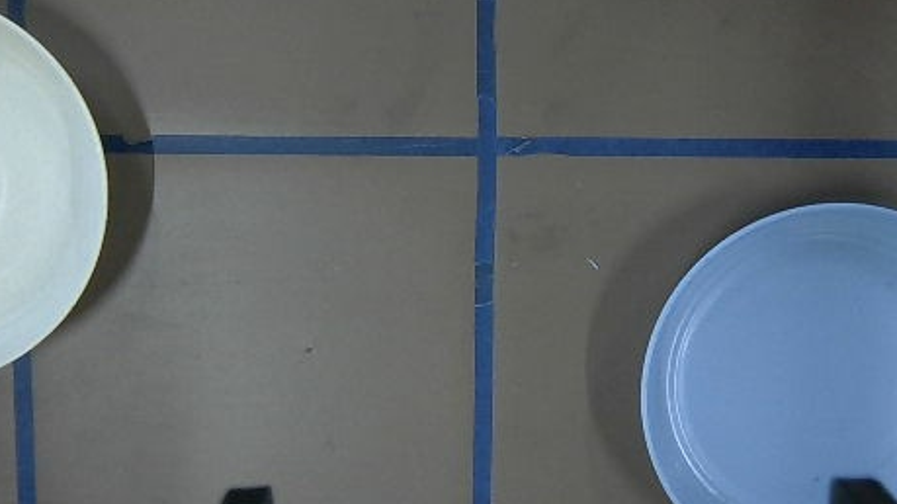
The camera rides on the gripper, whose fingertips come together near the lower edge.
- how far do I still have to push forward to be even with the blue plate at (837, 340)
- 320 millimeters
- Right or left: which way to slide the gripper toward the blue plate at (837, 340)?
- right
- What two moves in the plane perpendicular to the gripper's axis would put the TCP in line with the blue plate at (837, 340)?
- right by 178 millimeters, then down by 66 millimeters
